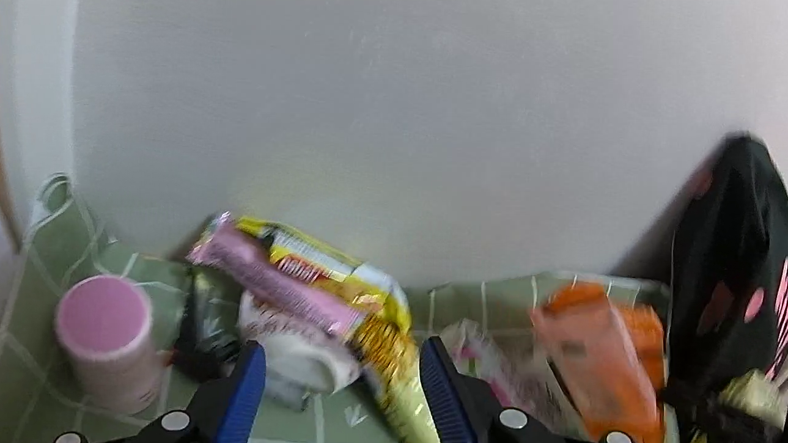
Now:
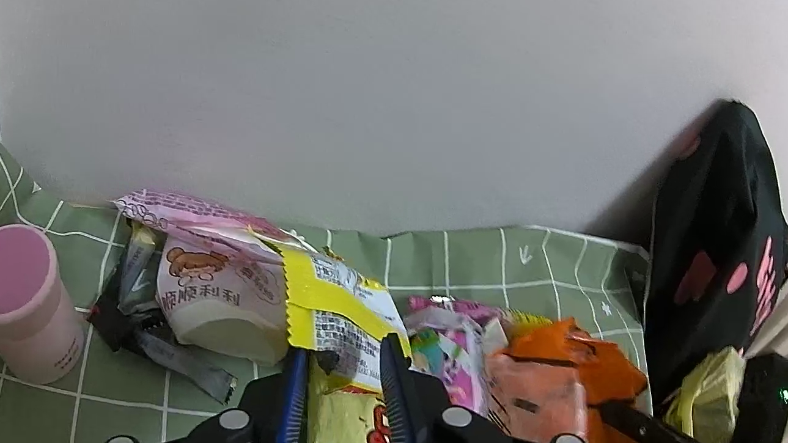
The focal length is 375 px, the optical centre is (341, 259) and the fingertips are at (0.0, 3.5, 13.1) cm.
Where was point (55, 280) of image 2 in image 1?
[149, 321]
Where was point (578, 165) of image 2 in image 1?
[599, 213]
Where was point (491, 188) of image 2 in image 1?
[522, 240]
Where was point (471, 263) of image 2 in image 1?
[506, 311]
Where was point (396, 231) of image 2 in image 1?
[439, 282]
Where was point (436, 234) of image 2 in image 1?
[474, 285]
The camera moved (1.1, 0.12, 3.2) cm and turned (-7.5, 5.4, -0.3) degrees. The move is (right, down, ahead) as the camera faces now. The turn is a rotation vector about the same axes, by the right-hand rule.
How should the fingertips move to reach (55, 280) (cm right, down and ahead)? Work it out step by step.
Same point in image 1: (149, 321)
Lens distortion: too large to triangulate
Estimated depth ~ 11.7 cm
Right of the camera ~ -11.3 cm
Down from the camera ~ 0.8 cm
From the fingertips = (right, down, depth) - fingertips = (-11.3, 0.8, 11.7) - (0.0, 3.5, 13.1) = (-11.3, -2.7, -1.4) cm
Would closing now pinch that exact spot? no
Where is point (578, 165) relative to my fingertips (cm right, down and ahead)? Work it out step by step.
Same point in image 1: (599, 213)
Lens distortion: too large to triangulate
Estimated depth ~ 24.5 cm
Right of the camera ~ 18.6 cm
Down from the camera ~ -7.4 cm
From the fingertips = (right, down, depth) - fingertips = (18.6, -7.4, 24.5) - (0.0, 3.5, 13.1) = (18.6, -10.9, 11.4) cm
Would closing now pinch that exact spot? no
